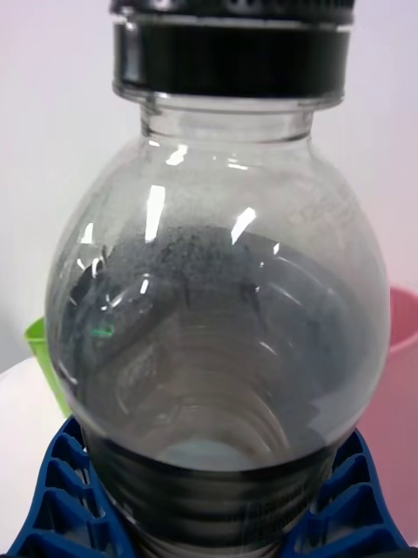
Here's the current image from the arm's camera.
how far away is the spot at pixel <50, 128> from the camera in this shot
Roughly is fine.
Roughly 22 inches.
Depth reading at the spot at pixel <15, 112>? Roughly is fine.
It's 23 inches away.
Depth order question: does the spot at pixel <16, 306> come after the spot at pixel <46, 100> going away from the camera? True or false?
true
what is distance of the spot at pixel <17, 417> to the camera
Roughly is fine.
It's roughly 28 inches from the lens.
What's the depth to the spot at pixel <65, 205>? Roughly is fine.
Roughly 24 inches from the viewpoint.
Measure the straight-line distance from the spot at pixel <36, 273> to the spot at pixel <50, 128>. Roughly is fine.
Looks like 13 inches.
